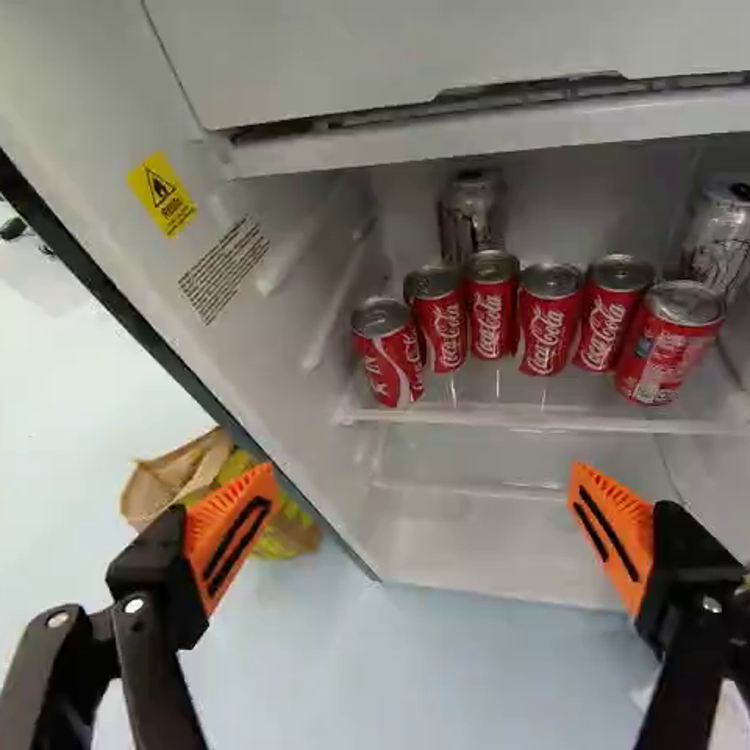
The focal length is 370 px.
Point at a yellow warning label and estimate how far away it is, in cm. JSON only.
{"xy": [155, 183], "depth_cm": 18.4}
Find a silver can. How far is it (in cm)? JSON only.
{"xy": [735, 211], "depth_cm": 27.4}
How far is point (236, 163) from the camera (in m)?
0.220
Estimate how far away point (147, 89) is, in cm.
17.4
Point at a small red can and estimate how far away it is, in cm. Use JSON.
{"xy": [383, 332], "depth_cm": 31.5}
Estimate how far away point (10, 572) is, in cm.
73.5
